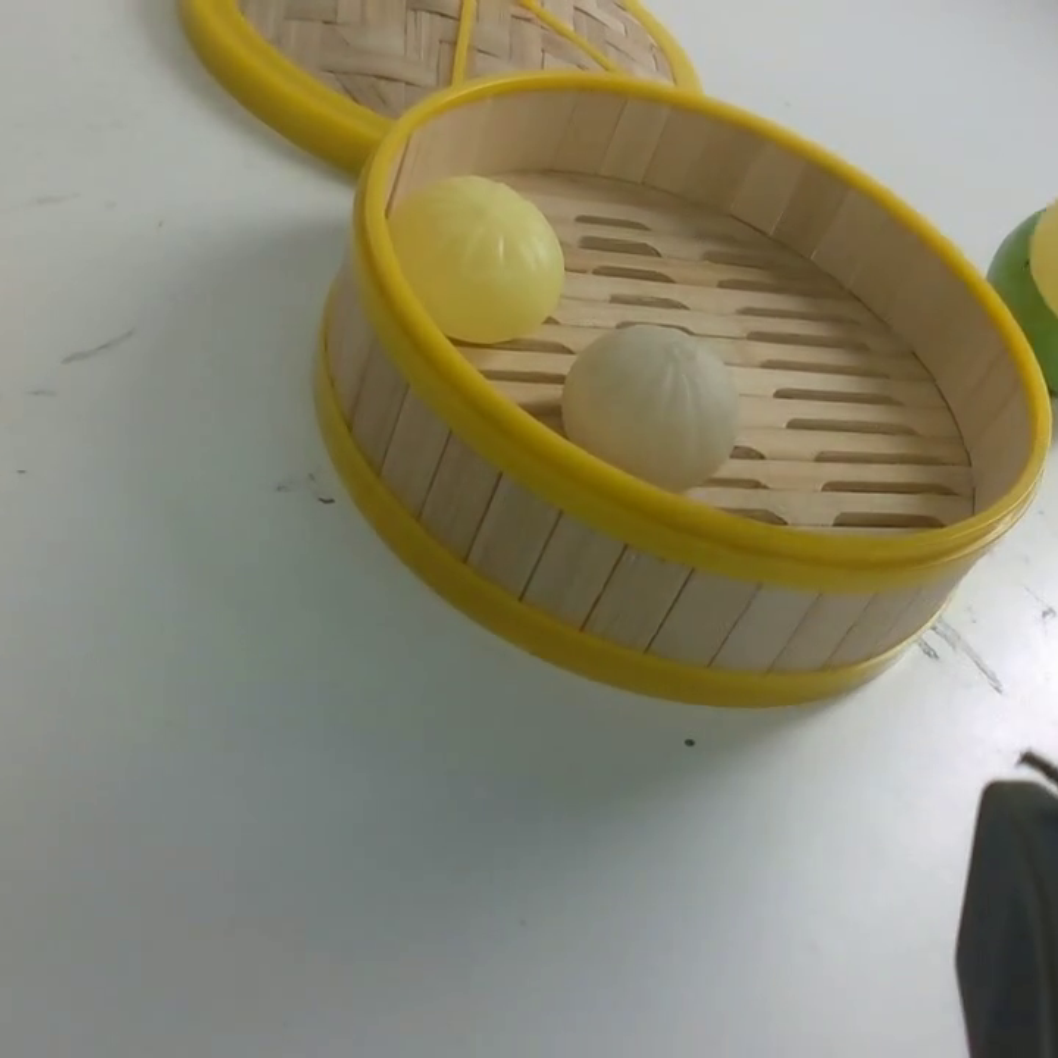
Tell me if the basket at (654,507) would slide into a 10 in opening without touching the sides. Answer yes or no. yes
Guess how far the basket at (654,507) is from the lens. I'd say 12.9 in.
